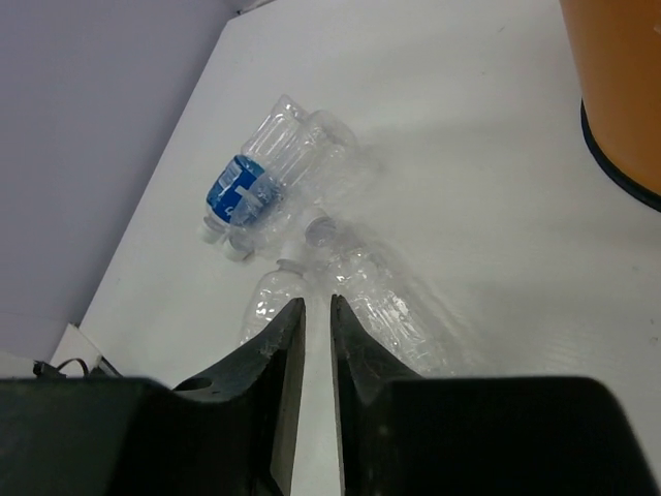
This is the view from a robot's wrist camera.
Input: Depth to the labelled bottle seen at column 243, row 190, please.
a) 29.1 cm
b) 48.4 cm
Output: b
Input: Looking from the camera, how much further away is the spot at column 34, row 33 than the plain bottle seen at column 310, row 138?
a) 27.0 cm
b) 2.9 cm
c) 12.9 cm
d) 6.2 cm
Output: a
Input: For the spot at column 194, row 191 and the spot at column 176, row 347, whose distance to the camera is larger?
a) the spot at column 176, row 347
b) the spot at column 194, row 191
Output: b
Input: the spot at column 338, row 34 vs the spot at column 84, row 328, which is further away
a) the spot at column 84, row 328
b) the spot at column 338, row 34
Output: a
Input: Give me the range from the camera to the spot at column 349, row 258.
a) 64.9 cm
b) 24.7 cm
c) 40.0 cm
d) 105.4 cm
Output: c
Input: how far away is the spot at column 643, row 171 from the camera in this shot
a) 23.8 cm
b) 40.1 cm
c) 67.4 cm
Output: a
